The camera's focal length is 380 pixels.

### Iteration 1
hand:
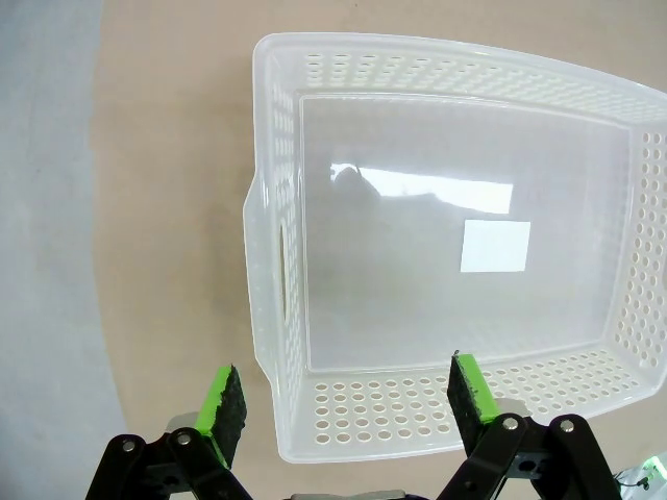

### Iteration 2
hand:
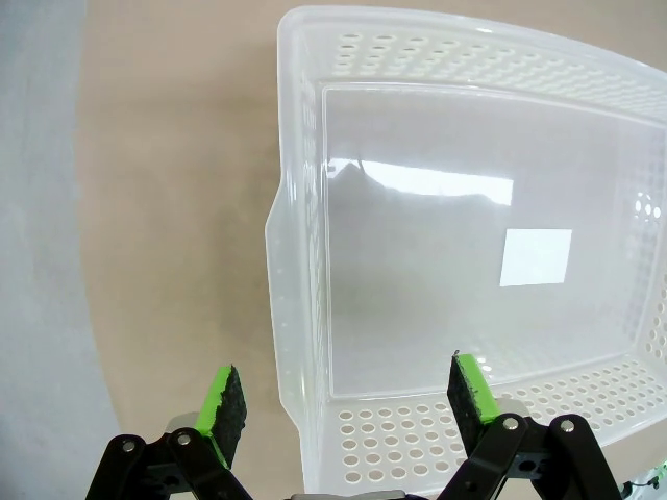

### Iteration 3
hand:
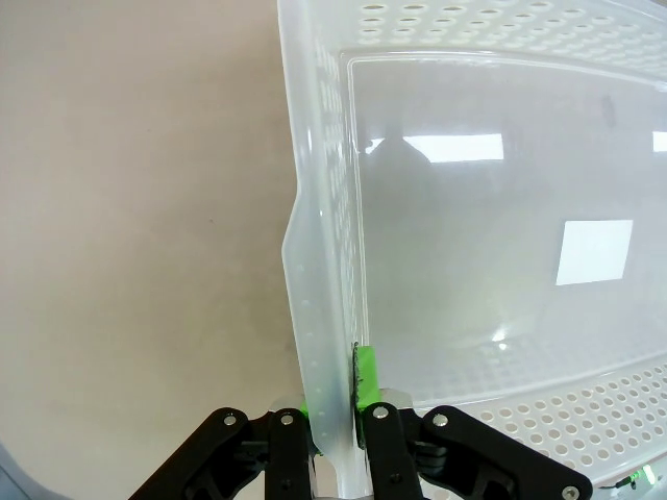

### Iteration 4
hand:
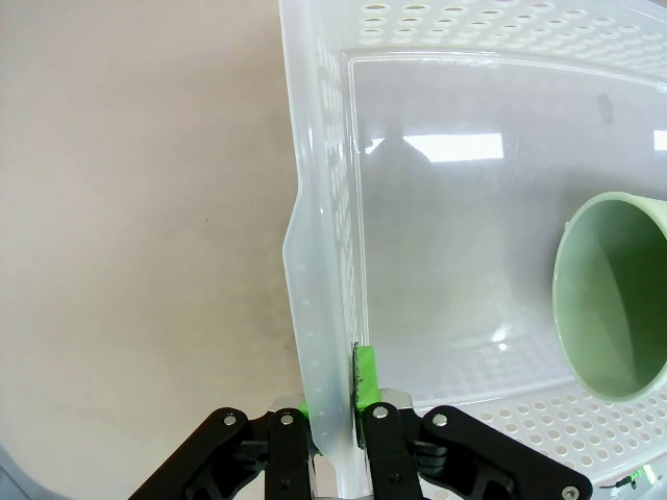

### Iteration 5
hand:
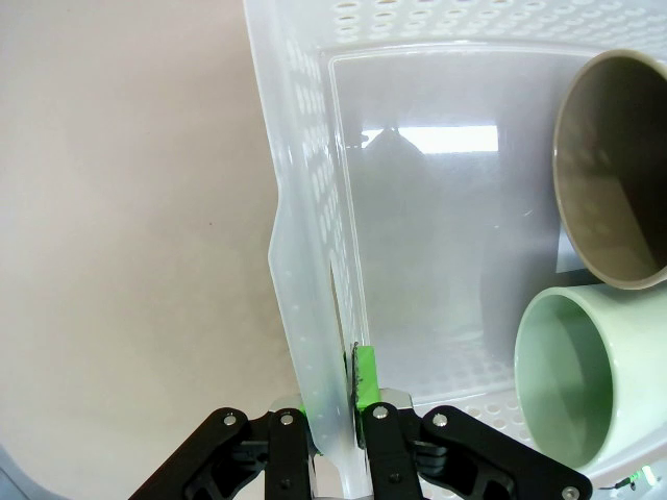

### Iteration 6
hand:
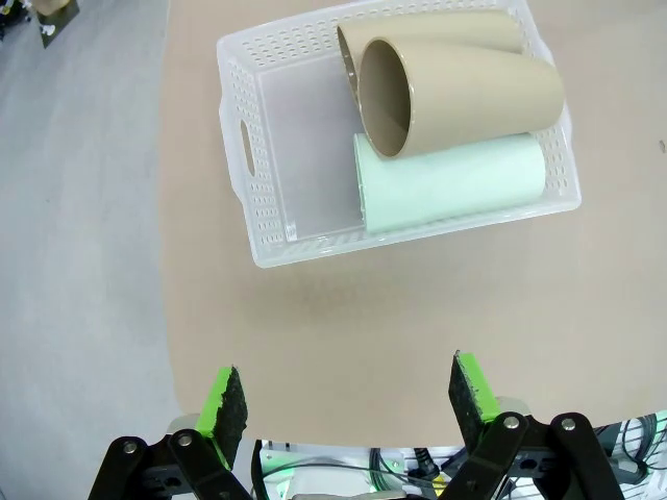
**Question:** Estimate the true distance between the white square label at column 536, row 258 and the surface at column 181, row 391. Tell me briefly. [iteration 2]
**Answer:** Estimated: 240 mm.

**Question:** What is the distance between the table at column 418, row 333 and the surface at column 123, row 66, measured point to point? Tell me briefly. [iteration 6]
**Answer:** 1363 mm or so.

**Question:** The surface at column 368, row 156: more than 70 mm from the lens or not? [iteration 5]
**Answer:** yes

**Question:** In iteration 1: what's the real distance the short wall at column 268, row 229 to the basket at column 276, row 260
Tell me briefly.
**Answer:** That's roughly 15 mm.

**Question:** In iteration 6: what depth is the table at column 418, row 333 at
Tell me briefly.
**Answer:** Approximately 388 mm.

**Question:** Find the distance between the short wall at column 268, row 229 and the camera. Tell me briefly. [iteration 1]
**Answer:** It's about 156 mm away.

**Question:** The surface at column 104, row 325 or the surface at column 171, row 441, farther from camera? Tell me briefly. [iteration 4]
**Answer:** Probably the surface at column 171, row 441.

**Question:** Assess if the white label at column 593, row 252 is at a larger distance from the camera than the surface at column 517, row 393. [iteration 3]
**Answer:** no

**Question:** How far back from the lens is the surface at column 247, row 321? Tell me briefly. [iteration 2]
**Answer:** It's 209 mm away.

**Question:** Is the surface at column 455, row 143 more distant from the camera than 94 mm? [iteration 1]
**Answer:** yes

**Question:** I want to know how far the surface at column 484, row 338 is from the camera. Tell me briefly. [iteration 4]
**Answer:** Around 206 mm.

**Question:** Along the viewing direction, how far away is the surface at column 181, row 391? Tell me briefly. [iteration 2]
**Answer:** 214 mm, roughly.

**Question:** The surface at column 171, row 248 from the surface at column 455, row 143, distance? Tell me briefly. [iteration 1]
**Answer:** roughly 197 mm

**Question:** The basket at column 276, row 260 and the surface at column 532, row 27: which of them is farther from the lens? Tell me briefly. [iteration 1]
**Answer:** The surface at column 532, row 27 lies farther out.

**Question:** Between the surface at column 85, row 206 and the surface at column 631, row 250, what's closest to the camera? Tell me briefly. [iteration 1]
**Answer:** The surface at column 85, row 206 is in front.

